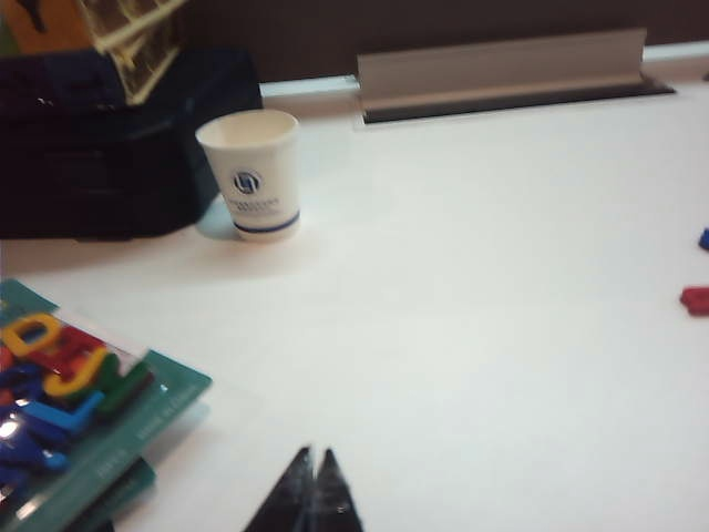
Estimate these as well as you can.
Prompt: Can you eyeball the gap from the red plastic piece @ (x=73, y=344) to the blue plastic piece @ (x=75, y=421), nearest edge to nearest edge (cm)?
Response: 1.7

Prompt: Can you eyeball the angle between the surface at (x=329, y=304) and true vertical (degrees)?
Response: 90

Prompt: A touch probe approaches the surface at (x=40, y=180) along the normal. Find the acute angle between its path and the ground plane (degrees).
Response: 0

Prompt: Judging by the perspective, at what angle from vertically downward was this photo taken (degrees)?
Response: 54

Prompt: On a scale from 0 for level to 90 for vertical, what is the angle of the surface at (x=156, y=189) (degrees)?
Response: 88

